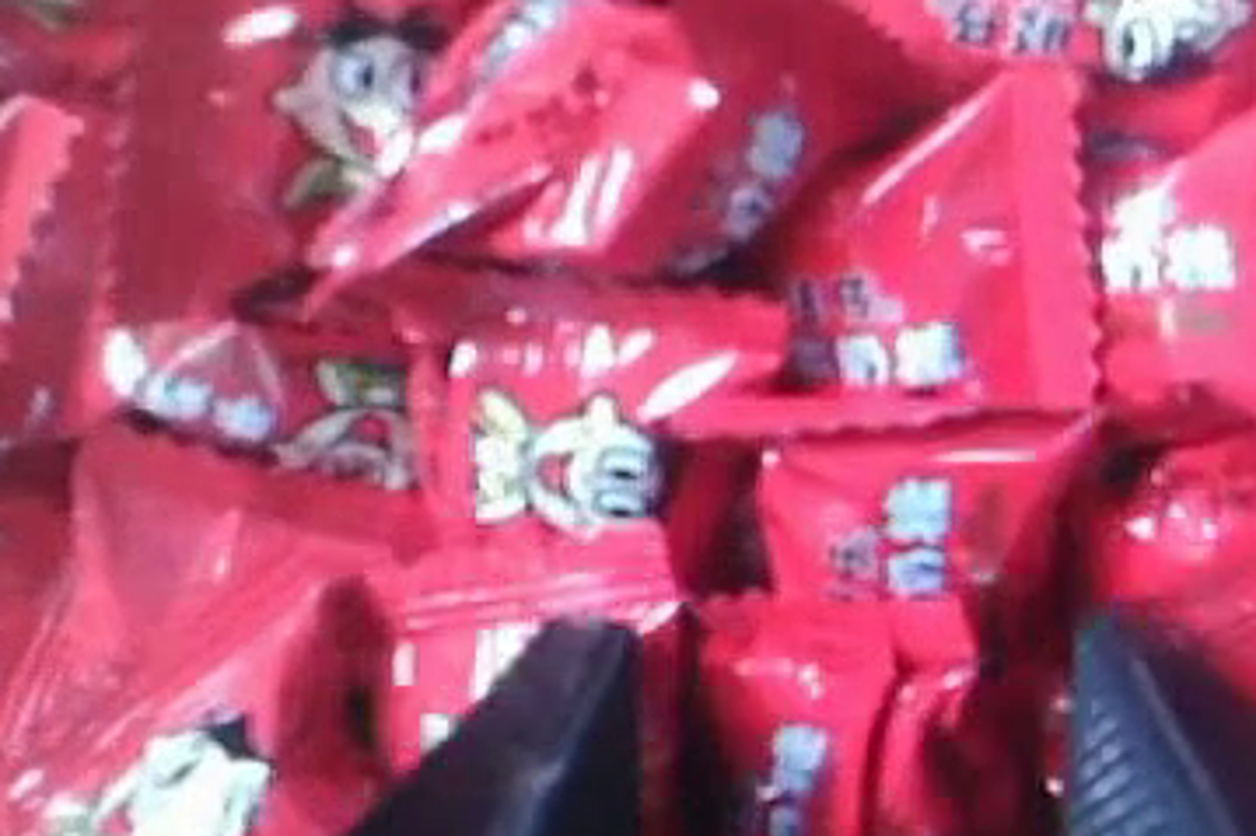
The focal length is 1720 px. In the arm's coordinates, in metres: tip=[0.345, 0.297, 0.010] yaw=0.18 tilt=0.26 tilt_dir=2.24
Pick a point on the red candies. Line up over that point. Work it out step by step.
Red candies: pixel (841, 802)
Going straight down, the gripper lands at: (853, 732)
Gap right in the image ≈ 0.001 m
Gap up in the image ≈ -0.001 m
Image right, in the arm's axes = (cos(yaw), sin(yaw)) = (cos(0.18), sin(0.18)) = (0.984, 0.179)
Image up, in the arm's axes = (-sin(yaw), cos(yaw)) = (-0.179, 0.984)
Move = gap right * image right + gap up * image up = 0.001 * (0.984, 0.179) + (-0.001) * (-0.179, 0.984) = (0.001, -0.001) m
Target = tip + move = (0.345, 0.297) + (0.001, -0.001) = (0.346, 0.296) m
Length of the move = sqrt(0.001^2 + (-0.001)^2) = 0.001 m
Lined up to begin with (within 0.02 m)? 0.001 < 0.02, so yes
